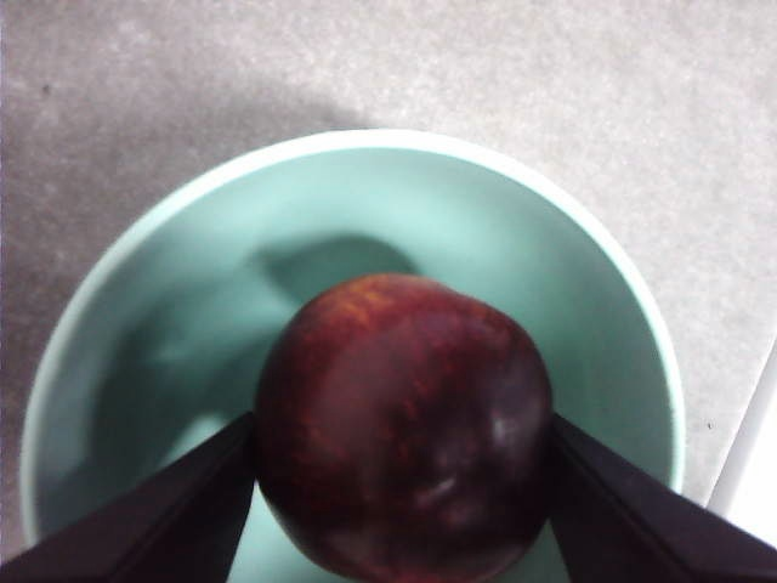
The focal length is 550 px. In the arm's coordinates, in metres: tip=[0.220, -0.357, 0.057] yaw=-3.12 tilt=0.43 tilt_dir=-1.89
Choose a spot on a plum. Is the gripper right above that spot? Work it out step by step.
Plum: at (403, 425)
Spot straight below the gripper: (402, 424)
Error right in the image ≈ -0.006 m
Error up in the image ≈ 0.007 m
Image right, in the arm's axes = (cos(yaw), sin(yaw)) = (cos(-3.12), sin(-3.12)) = (-1.000, -0.022)
Image up, in the arm's axes = (-sin(yaw), cos(yaw)) = (0.022, -1.000)
Move = error right × image right + error up × image up = -0.006 × (-1.000, -0.022) + 0.007 × (0.022, -1.000) = (0.006, -0.007) m
Goal = tip + move = (0.220, -0.357) + (0.006, -0.007) = (0.226, -0.364) m
Distance to move = √(0.006² + (-0.007)²) = 0.009 m
Lined up (within 0.02 m)? 0.009 < 0.02, so yes
